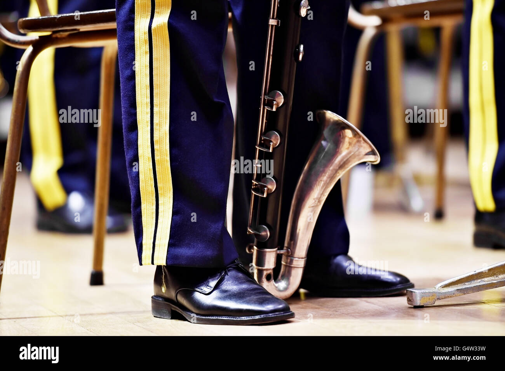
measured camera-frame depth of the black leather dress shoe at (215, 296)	6 feet
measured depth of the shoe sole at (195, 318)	6 feet
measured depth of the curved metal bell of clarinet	7 feet
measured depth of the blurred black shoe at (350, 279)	7 feet
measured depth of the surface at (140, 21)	6 feet
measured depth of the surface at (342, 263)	7 feet
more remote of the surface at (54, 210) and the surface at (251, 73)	the surface at (54, 210)
